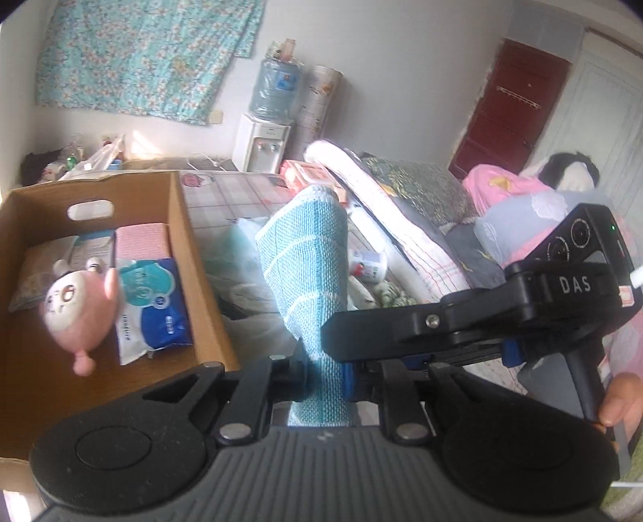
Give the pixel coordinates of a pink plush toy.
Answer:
[76, 309]

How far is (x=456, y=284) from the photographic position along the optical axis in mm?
503

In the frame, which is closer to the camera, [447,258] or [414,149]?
[447,258]

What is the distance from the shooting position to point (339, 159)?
29.03 inches

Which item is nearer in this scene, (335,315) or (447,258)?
(335,315)

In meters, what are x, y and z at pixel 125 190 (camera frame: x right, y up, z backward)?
(-0.297, 0.125, -0.362)

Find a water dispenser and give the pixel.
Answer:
(265, 145)

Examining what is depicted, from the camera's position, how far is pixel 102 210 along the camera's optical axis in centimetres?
35.9

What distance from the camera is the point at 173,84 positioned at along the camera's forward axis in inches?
54.34

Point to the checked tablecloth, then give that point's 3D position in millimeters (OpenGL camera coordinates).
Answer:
(233,193), at (-202, 179, -625)

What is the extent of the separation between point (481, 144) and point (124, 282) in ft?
10.37

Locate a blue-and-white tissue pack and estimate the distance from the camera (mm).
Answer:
(150, 304), 283 mm

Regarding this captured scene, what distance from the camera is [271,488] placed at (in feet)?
0.14

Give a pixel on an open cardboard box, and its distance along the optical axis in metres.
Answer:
[183, 241], 0.299 metres

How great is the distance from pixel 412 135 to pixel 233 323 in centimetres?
269.9

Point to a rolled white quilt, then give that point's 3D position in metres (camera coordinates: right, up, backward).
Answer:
(386, 213), at (0.131, 0.132, -0.628)

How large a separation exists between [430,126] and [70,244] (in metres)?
2.89

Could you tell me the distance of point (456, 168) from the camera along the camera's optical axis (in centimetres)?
286.1

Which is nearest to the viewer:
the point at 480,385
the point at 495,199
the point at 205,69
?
the point at 480,385

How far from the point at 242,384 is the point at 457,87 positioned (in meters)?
3.10

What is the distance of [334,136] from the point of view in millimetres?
2155

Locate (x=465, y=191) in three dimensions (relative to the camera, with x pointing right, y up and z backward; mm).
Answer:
(508, 299, -977)

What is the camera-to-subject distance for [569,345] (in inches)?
4.80
